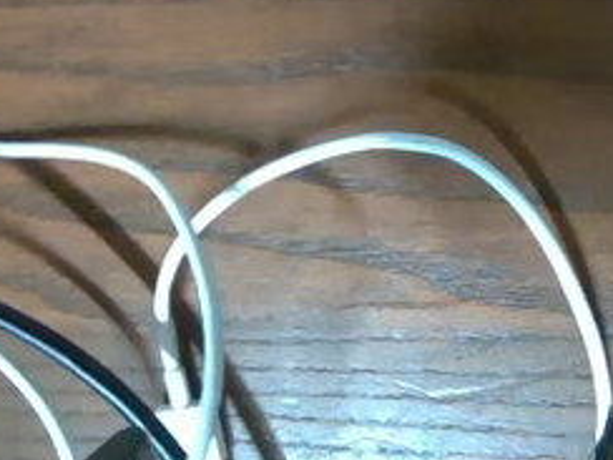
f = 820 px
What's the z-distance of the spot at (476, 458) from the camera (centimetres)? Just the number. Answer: 16.5
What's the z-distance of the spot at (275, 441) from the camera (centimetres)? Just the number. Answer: 17.5
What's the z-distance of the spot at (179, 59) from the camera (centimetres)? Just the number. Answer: 17.2
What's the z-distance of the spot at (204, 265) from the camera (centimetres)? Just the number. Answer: 17.1
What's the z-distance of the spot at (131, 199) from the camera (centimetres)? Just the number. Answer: 17.8
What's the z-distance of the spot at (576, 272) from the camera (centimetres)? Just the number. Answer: 15.6
